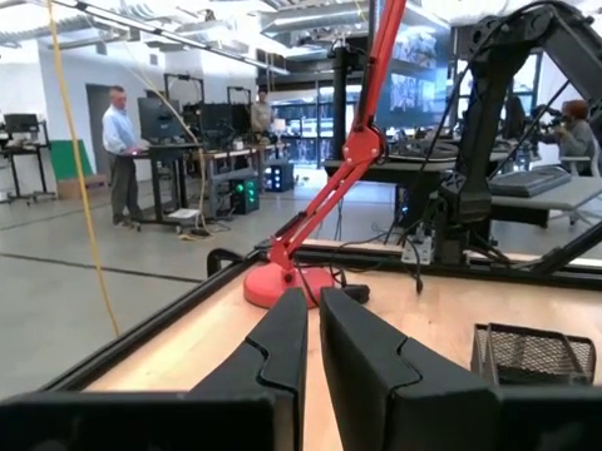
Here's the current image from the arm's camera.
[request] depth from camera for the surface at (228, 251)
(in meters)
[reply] 0.777 m
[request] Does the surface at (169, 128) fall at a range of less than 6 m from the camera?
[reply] Yes
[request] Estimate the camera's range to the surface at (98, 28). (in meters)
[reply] 4.924 m
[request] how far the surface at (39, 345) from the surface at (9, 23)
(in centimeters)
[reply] 470.4 cm
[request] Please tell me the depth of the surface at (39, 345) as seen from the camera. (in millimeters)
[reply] 2021 mm
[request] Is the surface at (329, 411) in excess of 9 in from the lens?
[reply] Yes
